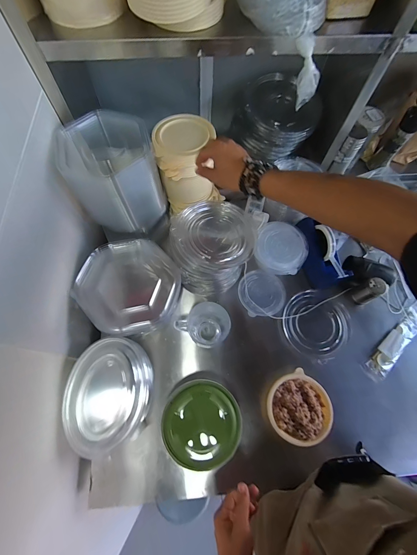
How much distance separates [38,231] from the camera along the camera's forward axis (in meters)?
0.52

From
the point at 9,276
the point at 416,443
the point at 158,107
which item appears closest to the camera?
the point at 9,276

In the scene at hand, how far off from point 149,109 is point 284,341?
33.62 inches

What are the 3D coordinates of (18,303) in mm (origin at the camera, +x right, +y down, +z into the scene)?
(-332, 46, 449)

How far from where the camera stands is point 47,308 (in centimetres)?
51.8

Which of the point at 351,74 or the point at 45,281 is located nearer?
the point at 45,281

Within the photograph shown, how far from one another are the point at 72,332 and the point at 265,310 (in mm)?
505

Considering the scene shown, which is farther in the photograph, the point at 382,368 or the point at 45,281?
the point at 382,368

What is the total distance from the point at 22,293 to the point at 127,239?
1.177ft

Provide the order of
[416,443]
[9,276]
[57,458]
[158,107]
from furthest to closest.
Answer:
[158,107] → [416,443] → [57,458] → [9,276]

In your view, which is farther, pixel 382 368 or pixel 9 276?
pixel 382 368

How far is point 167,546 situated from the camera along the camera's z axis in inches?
56.47

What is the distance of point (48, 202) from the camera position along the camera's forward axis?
1.819 ft

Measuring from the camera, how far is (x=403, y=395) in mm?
674

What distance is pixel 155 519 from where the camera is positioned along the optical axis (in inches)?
58.56

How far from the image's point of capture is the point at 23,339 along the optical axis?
1.463ft

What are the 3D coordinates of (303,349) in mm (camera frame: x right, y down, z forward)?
(264, 200, 712)

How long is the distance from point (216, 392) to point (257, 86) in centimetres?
82.7

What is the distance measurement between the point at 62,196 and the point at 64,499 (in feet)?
2.12

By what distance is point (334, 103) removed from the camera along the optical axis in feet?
2.30

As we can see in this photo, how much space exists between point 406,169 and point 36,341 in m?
1.21

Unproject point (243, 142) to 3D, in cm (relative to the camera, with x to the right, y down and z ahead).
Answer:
(10.6, -40.7, 77.3)

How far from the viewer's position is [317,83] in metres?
0.51
